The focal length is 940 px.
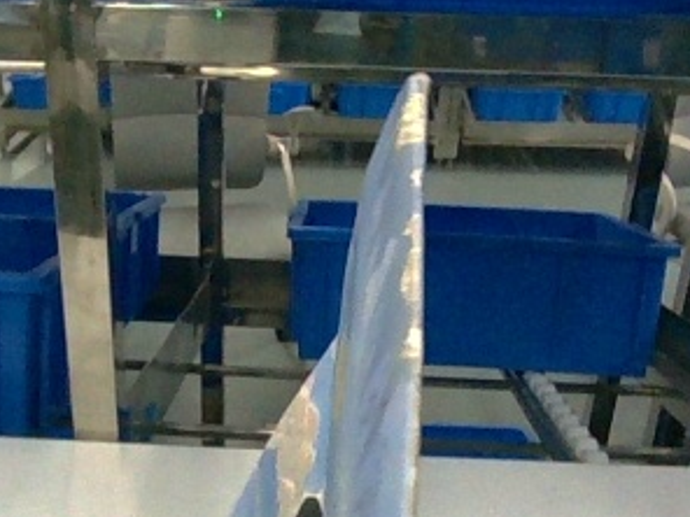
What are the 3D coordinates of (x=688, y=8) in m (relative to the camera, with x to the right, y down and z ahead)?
(0.231, -0.168, 0.662)

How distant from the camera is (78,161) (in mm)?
674

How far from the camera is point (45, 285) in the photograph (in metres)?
0.806

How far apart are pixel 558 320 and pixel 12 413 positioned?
0.672 meters

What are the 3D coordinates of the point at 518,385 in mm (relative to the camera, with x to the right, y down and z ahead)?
(218, 162, 1198)

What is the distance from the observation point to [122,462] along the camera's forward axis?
0.730 metres

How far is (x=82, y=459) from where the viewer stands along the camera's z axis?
72.8cm

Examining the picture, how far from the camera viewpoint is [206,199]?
1.402 m

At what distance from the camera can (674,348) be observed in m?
1.272

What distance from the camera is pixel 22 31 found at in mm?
640

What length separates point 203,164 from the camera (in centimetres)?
138.9

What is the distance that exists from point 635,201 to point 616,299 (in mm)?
289

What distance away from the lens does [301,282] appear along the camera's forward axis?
1.167 meters

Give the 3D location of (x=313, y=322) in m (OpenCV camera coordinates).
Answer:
(-0.040, 0.082, 1.179)

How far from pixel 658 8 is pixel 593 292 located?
56.6 cm
